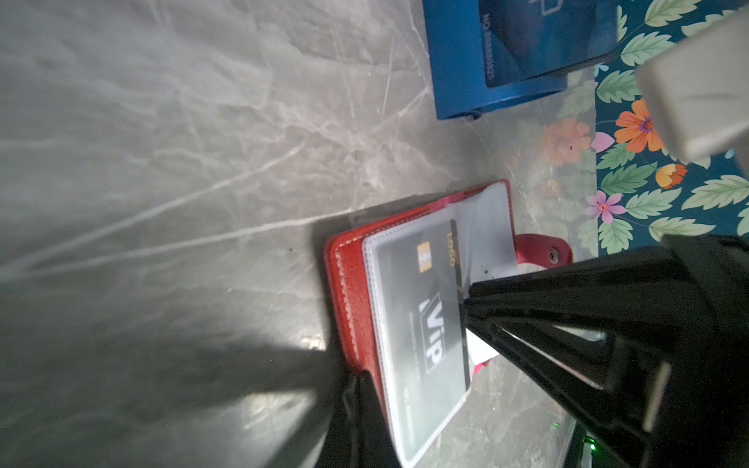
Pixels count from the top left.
- Current distance from fingertips to the blue card rack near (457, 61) in inches?
- The fingertips are 5.5 inches from the blue card rack.
